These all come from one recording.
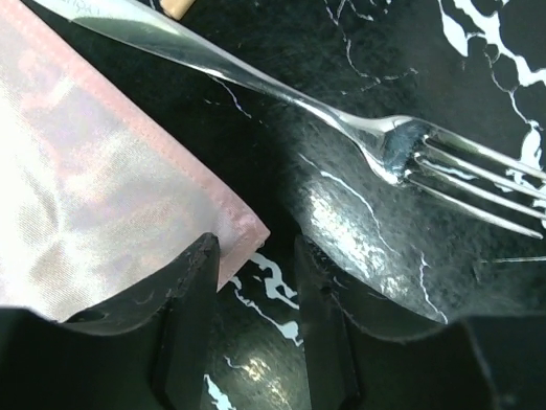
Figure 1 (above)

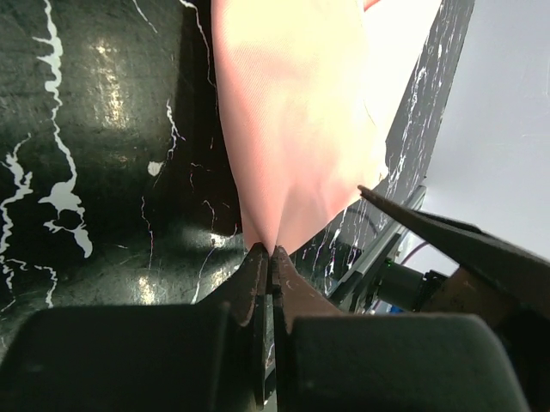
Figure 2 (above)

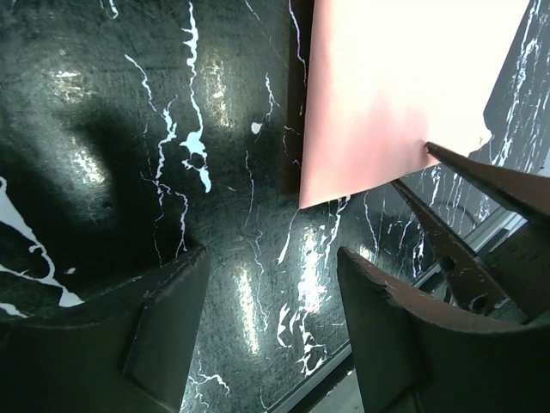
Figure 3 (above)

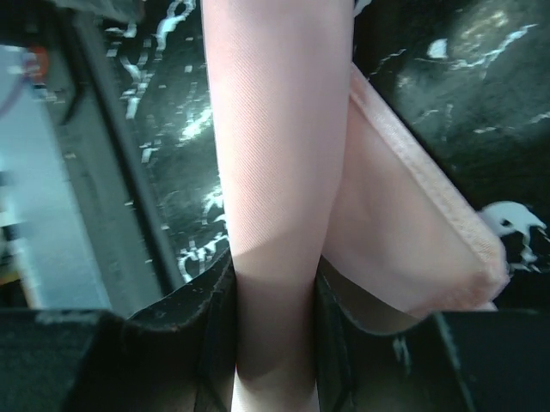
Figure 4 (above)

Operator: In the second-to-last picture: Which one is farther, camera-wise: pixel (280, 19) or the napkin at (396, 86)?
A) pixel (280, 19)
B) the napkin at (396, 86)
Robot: B)
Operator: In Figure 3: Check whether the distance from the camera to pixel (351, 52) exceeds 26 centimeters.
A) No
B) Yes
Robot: A)
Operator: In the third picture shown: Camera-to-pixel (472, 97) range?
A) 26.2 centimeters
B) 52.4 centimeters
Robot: A)
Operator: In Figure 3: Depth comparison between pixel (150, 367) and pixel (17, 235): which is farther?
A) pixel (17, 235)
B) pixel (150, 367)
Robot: A)
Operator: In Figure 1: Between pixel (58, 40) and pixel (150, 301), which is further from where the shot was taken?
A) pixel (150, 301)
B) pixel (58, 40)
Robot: B)
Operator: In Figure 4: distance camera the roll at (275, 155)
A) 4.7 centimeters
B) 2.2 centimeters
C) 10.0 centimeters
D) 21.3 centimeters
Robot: C)
